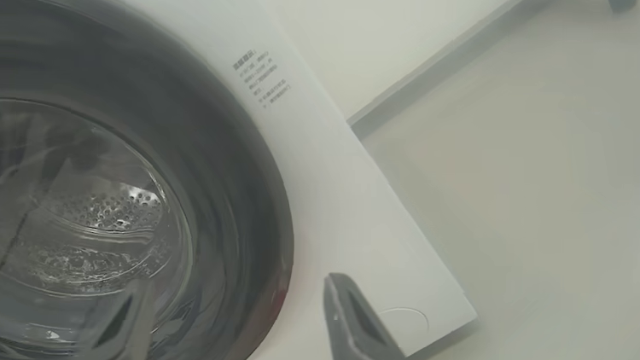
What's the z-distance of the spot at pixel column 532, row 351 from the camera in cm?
55 cm
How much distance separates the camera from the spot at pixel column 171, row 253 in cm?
44 cm
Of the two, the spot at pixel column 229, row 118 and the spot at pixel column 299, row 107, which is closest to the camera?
The spot at pixel column 229, row 118
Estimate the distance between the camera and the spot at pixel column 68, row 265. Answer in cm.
43 cm
